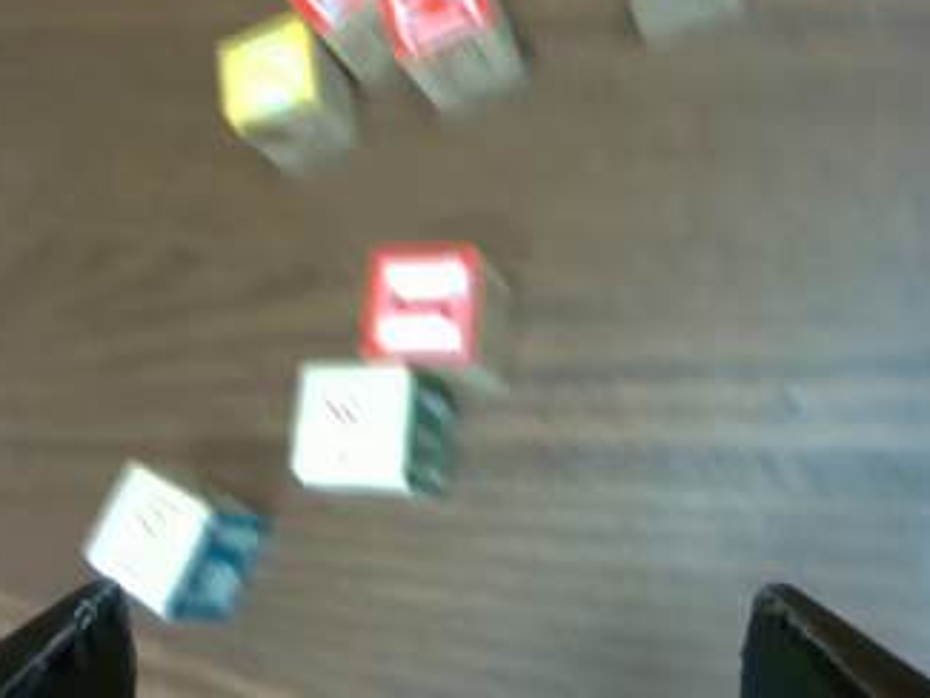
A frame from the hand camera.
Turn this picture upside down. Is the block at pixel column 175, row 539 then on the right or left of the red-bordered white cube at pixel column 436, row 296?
right
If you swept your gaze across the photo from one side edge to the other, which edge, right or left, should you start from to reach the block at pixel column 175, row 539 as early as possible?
left
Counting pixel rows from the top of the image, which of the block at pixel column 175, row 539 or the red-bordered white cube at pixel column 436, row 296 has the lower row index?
the red-bordered white cube
